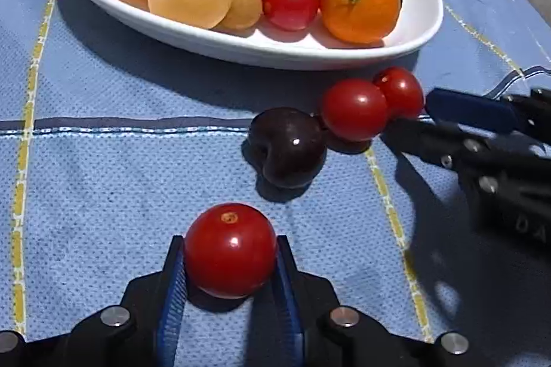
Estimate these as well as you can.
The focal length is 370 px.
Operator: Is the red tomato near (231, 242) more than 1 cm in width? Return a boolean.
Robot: True
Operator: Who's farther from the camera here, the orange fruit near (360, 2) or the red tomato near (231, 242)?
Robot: The orange fruit.
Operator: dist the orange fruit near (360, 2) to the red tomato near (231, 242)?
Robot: Approximately 13.5 cm.
